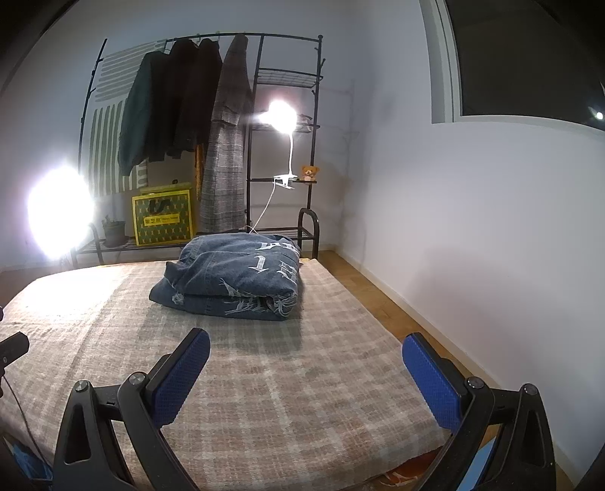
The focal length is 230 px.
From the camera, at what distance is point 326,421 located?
226mm

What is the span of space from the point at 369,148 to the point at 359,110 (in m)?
0.366

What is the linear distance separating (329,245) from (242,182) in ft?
3.493

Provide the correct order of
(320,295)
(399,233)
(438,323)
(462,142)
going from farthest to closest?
(399,233) → (438,323) → (462,142) → (320,295)

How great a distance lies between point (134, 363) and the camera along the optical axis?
278 mm

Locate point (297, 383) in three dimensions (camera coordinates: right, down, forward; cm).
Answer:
(-1.1, 16.4, 28.5)

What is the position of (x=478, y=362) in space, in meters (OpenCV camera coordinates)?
(0.686, 0.402, 0.670)

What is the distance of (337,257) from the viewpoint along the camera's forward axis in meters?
1.838

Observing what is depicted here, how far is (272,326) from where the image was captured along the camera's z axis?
410 millimetres

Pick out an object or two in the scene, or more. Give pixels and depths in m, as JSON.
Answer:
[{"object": "cover", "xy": [284, 397], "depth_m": 0.259}, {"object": "white wall", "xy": [492, 227], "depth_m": 0.642}]

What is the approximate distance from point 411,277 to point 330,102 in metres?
1.418

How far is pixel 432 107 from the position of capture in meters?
0.818

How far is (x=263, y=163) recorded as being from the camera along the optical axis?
1437mm

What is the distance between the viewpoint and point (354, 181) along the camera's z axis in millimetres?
1602

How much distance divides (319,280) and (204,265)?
12.29 inches

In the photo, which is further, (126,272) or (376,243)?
(376,243)

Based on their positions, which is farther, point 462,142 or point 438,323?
point 438,323

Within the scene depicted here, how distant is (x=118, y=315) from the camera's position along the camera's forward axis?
1.212 ft
